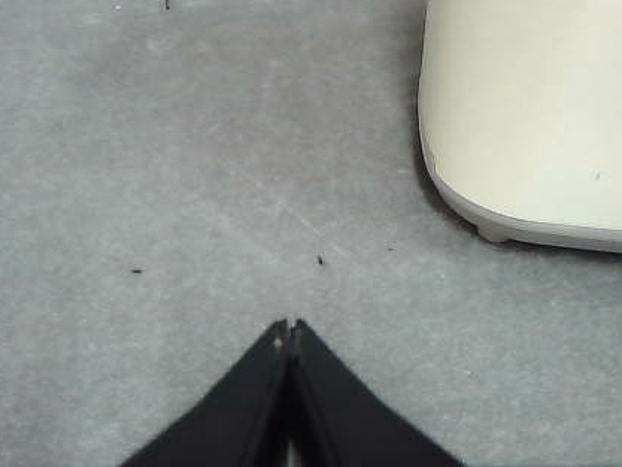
- How far into the scene is the toaster @ x=589, y=57, counting from the camera?
- 20 centimeters
- Depth ordering question: point x=6, y=23 in front of point x=78, y=387 relative to the camera? Return a boolean.
- false
- camera to point x=252, y=79 distance pls
- 37 centimeters
- Can you tell how far point x=252, y=278 is from the camera?
- 26 centimeters
